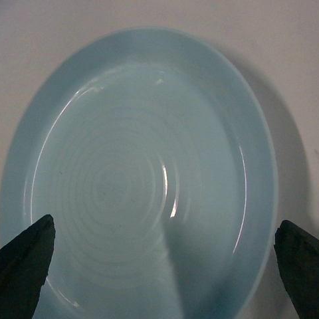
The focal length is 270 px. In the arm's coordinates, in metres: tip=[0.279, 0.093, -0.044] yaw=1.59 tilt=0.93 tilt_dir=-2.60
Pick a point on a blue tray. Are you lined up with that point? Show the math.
Blue tray: at (136, 172)
Where the gripper would land, going straight down: (196, 227)
Offset right in the image ≈ -0.033 m
Offset up in the image ≈ 0.030 m
Image right, in the arm's axes = (cos(yaw), sin(yaw)) = (cos(1.59), sin(1.59)) = (-0.019, 1.000)
Image up, in the arm's axes = (-sin(yaw), cos(yaw)) = (-1.000, -0.019)
Move = offset right · image right + offset up · image up = -0.033 · (-0.019, 1.000) + 0.030 · (-1.000, -0.019) = (-0.029, -0.034) m
Target = tip + move = (0.279, 0.093) + (-0.029, -0.034) = (0.250, 0.059) m
Length of the move = √((-0.029)² + (-0.034)²) = 0.045 m
Lined up (within 0.02 m)? 0.045 ≥ 0.02, so no
